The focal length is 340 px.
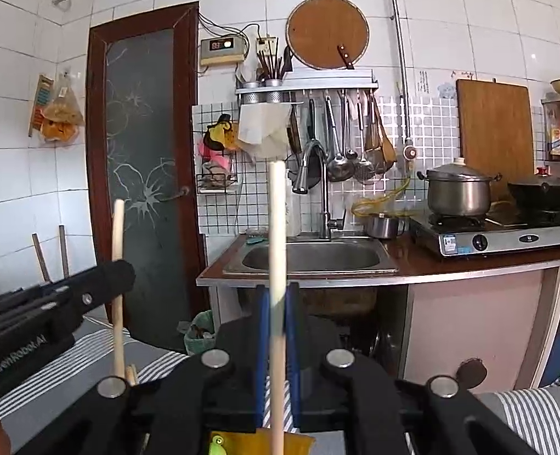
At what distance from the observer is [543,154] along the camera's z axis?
1.30 meters

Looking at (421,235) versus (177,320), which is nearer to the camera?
(421,235)

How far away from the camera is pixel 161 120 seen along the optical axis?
1483mm

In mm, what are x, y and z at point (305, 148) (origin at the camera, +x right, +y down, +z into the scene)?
(102, -316, 1332)

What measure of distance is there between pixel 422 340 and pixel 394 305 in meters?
0.15

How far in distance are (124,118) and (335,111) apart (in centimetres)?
103.0

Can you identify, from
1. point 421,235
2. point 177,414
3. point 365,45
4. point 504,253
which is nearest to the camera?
point 177,414

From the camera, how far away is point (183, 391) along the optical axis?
0.225 feet

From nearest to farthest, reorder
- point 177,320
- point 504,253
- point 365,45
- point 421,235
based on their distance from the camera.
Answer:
1. point 504,253
2. point 421,235
3. point 365,45
4. point 177,320

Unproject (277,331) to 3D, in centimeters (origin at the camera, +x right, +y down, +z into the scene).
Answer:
(-0.1, 3.7, 11.5)

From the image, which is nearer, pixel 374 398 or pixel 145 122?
pixel 374 398

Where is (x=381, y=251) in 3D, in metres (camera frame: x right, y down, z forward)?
(0.353, 0.086, 1.143)

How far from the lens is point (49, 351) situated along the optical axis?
90mm

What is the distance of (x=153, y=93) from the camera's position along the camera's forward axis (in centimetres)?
146.2

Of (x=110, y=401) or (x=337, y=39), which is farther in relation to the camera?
(x=337, y=39)

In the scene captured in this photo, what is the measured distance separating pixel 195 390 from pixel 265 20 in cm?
159.4

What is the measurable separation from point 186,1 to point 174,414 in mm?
1766

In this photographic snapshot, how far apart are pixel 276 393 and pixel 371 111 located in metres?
1.40

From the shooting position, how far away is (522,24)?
118.5 centimetres

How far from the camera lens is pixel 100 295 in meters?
0.15

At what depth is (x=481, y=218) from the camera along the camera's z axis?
41.34 inches

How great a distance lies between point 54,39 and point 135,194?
107.1cm

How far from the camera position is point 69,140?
150.5cm
